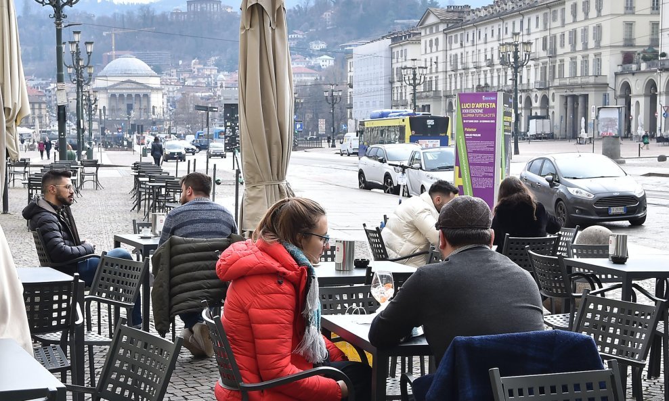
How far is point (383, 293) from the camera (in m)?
9.141
